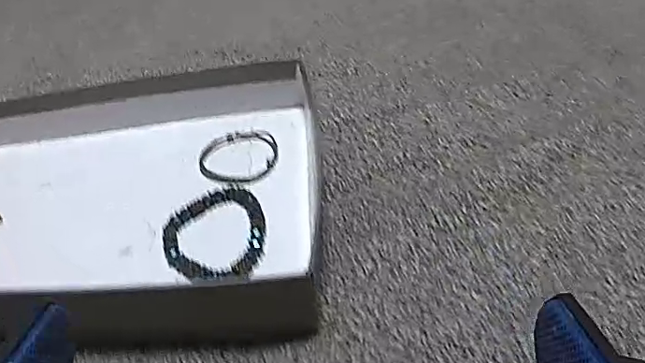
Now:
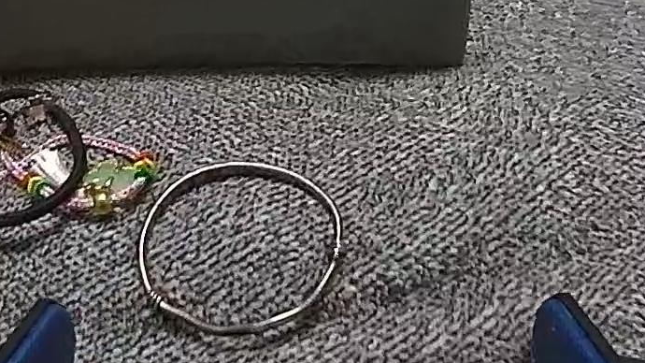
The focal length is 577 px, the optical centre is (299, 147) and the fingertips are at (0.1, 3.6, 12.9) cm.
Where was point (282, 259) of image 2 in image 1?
out of view
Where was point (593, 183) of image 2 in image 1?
out of view
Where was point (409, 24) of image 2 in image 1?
[271, 317]
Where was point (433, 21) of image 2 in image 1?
[289, 312]
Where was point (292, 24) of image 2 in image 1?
[185, 321]
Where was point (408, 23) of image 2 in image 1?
[270, 316]
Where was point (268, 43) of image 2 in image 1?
[171, 330]
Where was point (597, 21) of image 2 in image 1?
[439, 266]
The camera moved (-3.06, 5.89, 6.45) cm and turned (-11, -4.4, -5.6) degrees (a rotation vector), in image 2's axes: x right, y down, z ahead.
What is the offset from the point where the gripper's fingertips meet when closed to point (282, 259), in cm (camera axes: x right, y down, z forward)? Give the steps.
Same point in image 1: out of view, so can't triangulate
Depth ≈ 13.4 cm
Right of the camera = (x - centre x) * depth / focal length = (282 - 299) * 13.4 / 577 = -0.4 cm
Down from the camera = (y - centre y) * depth / focal length = (259 - 147) * 13.4 / 577 = 2.6 cm
Offset = (right, down, depth) - fingertips = (-0.4, 2.6, 13.4) - (0.1, 3.6, 12.9) = (-0.5, -1.0, 0.5) cm
Between the fingers? maybe
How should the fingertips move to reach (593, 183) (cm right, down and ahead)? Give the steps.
Same point in image 1: out of view, so can't triangulate
Depth ≈ 13.7 cm
Right of the camera ≈ 7.7 cm
Down from the camera ≈ 1.0 cm
Offset = (right, down, depth) - fingertips = (7.7, 1.0, 13.7) - (0.1, 3.6, 12.9) = (7.6, -2.6, 0.8) cm
Between the fingers? no
